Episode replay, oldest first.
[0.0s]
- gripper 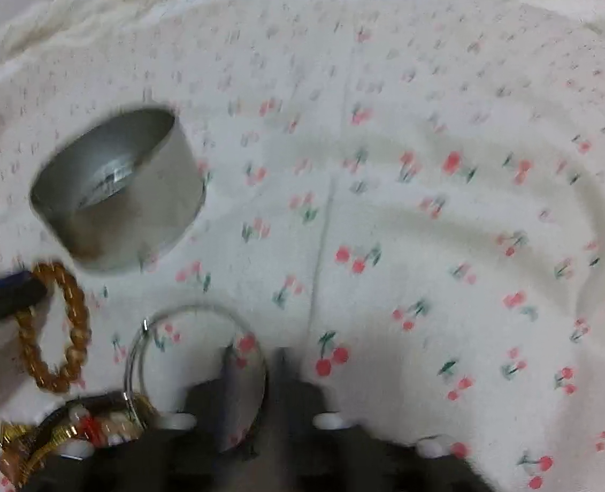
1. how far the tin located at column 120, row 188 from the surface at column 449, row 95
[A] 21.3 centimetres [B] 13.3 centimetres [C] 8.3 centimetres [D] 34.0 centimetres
A
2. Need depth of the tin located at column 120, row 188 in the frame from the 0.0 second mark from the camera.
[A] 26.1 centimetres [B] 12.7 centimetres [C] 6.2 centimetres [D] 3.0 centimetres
B
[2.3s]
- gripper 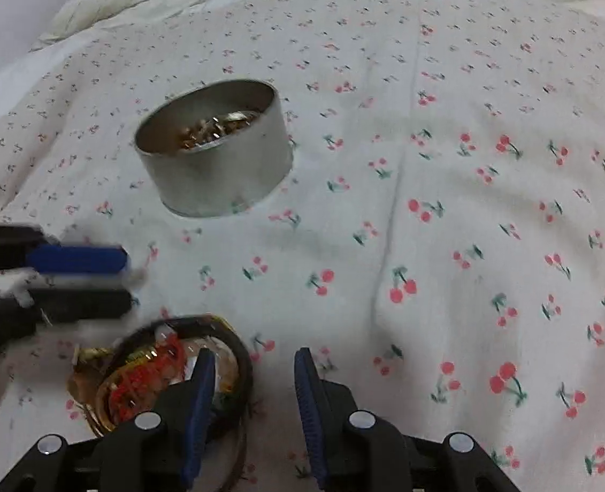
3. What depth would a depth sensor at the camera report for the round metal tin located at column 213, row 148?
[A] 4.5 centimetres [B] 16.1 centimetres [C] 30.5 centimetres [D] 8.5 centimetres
B
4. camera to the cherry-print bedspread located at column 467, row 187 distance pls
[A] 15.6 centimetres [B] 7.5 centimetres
A
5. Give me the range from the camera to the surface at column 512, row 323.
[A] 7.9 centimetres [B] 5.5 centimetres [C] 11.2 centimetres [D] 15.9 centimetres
C
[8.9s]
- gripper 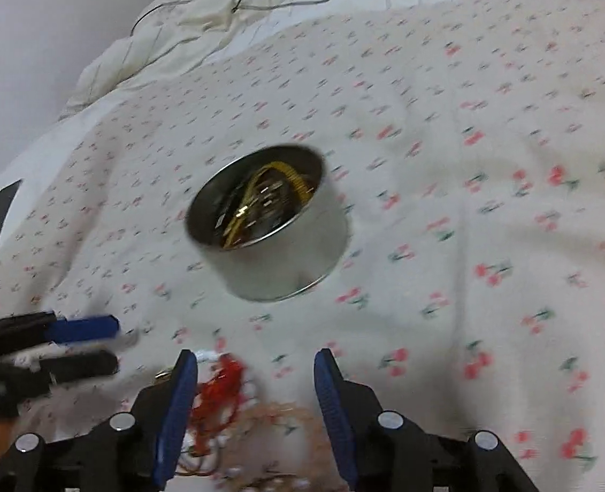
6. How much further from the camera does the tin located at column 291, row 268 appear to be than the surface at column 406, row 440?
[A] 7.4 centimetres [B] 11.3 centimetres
B
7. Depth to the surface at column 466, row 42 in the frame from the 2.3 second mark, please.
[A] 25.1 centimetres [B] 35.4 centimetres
A
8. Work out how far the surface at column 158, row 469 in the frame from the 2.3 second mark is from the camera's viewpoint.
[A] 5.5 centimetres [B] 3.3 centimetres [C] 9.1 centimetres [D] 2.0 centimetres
A
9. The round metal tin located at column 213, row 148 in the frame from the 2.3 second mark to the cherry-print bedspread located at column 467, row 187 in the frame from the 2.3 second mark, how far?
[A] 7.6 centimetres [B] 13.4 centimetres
B
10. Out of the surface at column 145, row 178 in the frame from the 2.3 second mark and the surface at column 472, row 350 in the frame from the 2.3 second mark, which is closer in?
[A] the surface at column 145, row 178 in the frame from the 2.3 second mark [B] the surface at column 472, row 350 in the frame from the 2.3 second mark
B
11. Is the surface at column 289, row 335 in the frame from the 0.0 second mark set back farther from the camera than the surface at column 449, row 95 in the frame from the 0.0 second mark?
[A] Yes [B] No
B
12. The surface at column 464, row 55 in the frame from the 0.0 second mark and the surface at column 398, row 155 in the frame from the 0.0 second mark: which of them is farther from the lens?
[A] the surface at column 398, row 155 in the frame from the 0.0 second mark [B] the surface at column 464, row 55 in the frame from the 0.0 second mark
B
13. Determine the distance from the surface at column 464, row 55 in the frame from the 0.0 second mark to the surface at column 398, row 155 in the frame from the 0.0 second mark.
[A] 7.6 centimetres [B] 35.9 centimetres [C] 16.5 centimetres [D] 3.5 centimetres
C
